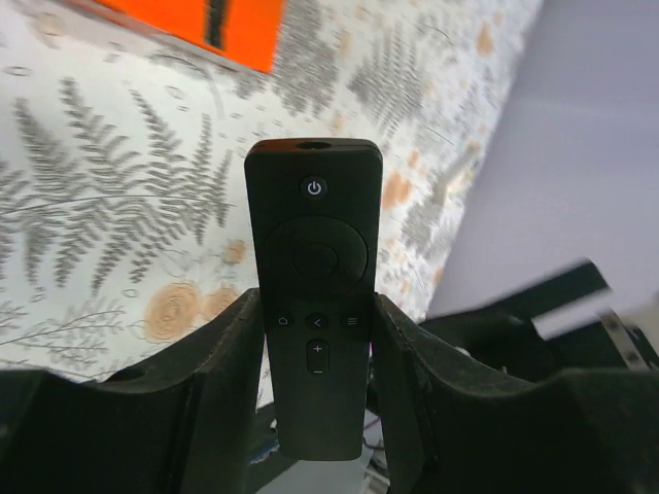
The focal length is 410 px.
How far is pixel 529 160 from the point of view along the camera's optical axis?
2.507ft

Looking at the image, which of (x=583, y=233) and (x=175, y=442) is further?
(x=583, y=233)

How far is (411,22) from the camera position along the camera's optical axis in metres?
0.36

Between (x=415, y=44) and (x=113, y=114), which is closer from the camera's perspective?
(x=113, y=114)

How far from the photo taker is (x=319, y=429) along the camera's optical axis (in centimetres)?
17.3

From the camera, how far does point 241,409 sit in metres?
0.11

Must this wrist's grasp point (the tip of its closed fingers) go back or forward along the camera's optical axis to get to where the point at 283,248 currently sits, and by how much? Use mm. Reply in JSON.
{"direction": "back", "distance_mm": 22}

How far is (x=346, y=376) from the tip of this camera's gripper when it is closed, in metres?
0.03

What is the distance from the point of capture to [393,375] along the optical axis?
0.10 meters

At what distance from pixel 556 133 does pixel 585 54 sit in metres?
0.14

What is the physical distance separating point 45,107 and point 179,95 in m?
0.06

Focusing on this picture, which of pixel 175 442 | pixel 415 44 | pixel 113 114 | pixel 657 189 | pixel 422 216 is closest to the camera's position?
pixel 175 442

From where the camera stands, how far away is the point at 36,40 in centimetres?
14.7

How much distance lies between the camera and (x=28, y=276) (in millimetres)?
173

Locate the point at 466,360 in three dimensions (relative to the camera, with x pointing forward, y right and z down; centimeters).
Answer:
(8.4, 3.0, 2.3)

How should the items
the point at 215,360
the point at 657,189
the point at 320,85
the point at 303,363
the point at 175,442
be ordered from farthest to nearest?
the point at 657,189, the point at 320,85, the point at 303,363, the point at 215,360, the point at 175,442

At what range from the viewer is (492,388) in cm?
6.3

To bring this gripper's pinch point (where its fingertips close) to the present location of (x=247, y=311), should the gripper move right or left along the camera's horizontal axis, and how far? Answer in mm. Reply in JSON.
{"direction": "left", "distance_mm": 20}

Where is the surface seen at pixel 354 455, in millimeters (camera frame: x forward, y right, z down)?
(186, 15, 95)

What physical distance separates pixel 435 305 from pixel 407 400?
2.627ft

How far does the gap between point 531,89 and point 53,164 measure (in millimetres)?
835

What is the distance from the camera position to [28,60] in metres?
0.15

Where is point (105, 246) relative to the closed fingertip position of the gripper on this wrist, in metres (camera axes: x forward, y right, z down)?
(0.048, -0.105, -0.020)

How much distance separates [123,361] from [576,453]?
244 millimetres

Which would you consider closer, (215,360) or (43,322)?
(215,360)

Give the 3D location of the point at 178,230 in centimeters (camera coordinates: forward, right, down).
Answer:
(23.1, -8.2, -1.2)

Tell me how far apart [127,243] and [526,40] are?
798 mm
